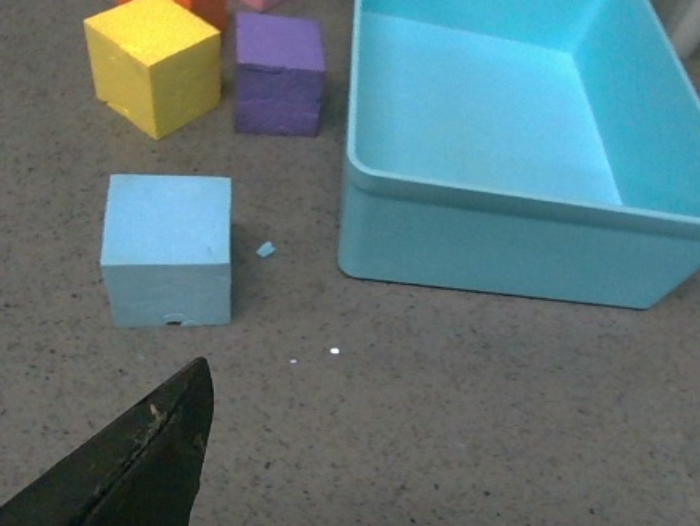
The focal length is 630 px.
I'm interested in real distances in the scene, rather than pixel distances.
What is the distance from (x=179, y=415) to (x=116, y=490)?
0.015m

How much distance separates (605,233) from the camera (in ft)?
1.092

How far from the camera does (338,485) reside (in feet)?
1.027

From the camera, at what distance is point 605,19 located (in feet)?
1.769

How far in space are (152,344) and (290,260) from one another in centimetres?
9.3

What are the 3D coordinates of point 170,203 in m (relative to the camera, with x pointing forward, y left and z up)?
(0.330, 0.091, 0.031)

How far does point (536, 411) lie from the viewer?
1.159 ft

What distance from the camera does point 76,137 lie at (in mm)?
423

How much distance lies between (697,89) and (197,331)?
552 millimetres

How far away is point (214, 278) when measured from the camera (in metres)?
0.322

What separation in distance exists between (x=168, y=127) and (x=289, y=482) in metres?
0.249

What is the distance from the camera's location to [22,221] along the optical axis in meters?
0.377

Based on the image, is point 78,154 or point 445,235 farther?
point 78,154

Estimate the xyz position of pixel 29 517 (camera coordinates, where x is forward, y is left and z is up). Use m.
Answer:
(0.071, 0.034, -0.027)

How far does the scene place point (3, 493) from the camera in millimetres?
291

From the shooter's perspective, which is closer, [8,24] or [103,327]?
[103,327]

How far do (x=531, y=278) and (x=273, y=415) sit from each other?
170 mm

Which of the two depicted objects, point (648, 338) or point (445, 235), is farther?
point (648, 338)

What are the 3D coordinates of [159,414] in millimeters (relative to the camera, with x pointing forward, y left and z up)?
(87, 25, -20)

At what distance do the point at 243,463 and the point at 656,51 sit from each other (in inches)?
16.13

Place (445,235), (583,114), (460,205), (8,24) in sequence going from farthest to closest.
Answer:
(583,114) → (8,24) → (445,235) → (460,205)

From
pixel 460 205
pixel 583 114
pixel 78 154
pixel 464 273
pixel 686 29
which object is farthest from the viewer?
pixel 686 29

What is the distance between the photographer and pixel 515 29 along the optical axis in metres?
0.581
